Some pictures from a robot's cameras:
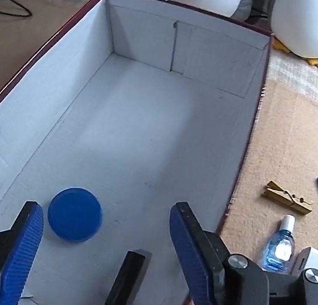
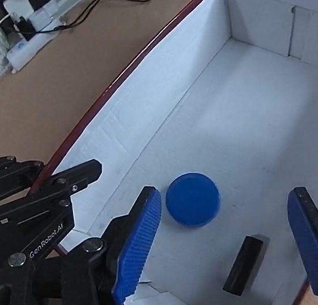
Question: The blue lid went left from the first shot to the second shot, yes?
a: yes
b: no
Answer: b

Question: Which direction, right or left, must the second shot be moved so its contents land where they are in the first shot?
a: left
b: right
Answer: a

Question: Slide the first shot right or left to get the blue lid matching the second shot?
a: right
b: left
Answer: a

